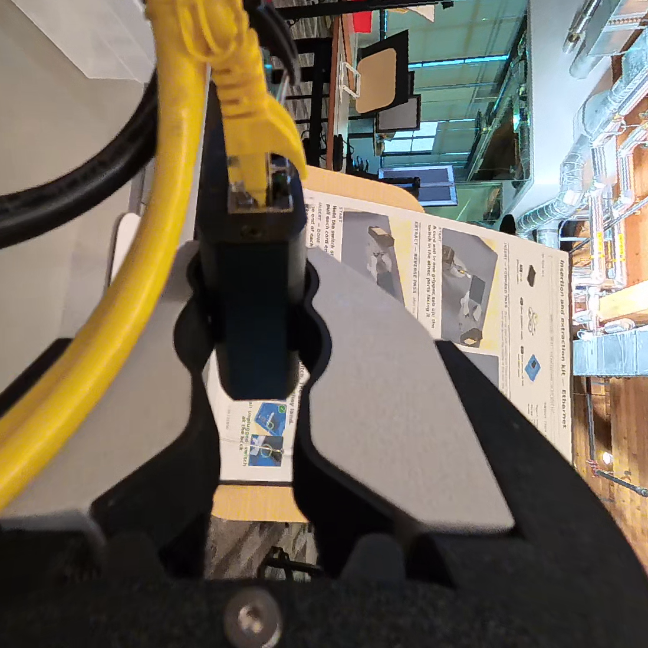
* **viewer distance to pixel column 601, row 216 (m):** 4.9
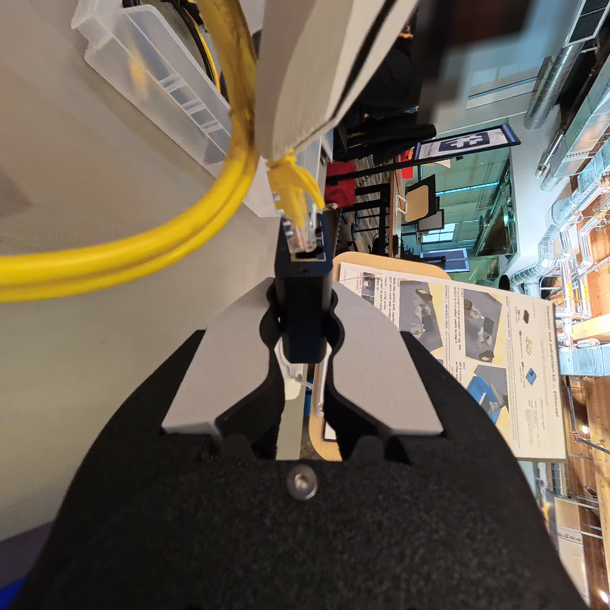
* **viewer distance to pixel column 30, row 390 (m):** 0.2
